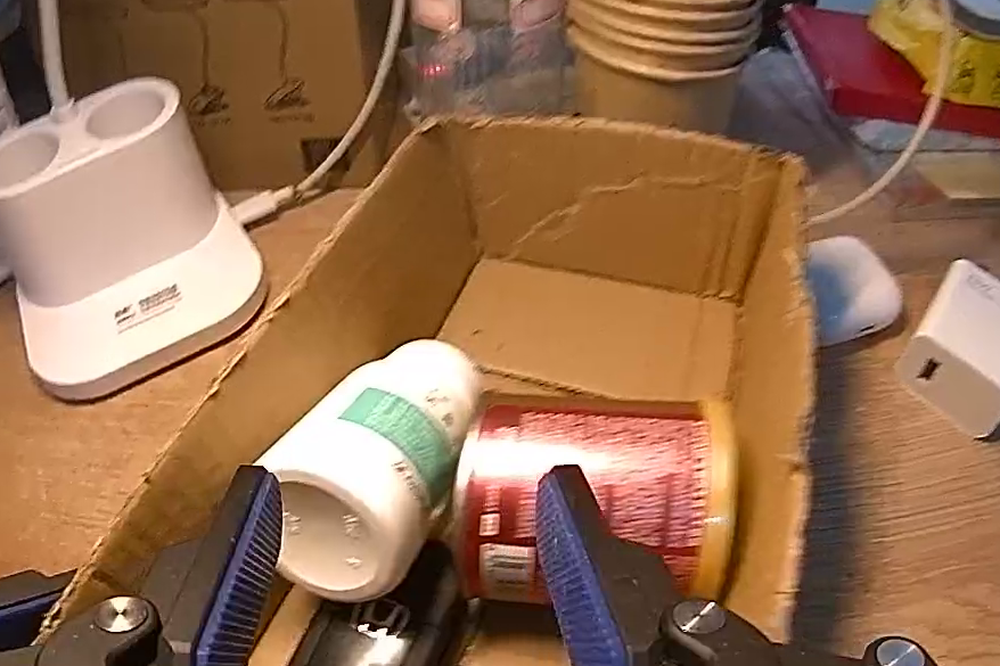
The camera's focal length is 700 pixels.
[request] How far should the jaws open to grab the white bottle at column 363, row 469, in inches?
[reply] 1.5 in
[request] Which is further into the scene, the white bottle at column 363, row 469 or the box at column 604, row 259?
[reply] the box
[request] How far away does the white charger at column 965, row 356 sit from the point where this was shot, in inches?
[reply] 7.3 in
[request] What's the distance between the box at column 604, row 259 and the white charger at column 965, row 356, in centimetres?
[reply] 14.3 cm
